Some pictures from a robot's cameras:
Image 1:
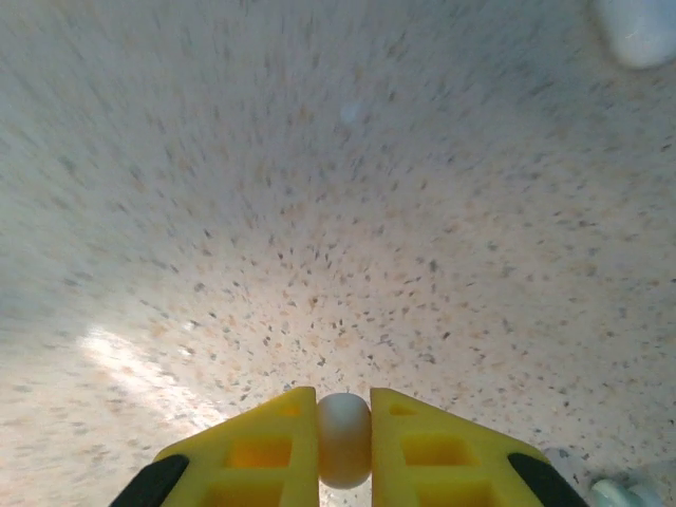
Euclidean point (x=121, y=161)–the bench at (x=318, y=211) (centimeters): 8
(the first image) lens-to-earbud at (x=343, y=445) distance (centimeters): 8
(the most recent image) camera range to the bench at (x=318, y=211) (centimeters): 17
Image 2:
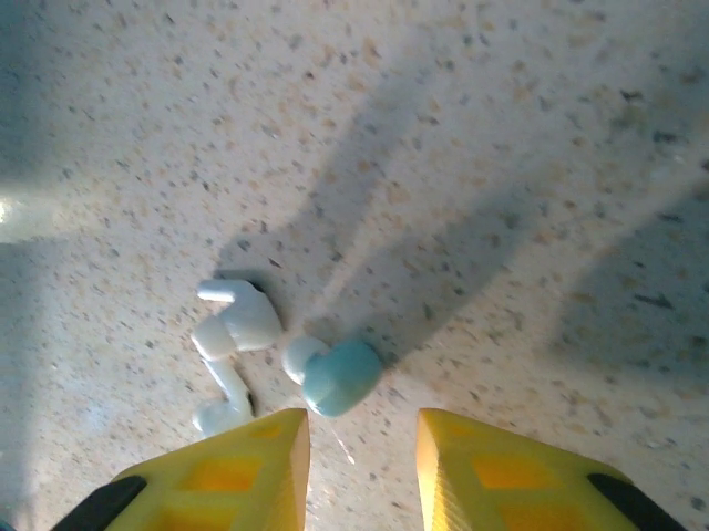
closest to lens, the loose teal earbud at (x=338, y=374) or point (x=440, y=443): point (x=440, y=443)
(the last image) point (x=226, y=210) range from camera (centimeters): 12
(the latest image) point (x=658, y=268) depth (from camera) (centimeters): 7
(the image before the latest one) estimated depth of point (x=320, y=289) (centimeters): 17
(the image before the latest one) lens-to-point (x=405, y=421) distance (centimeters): 7
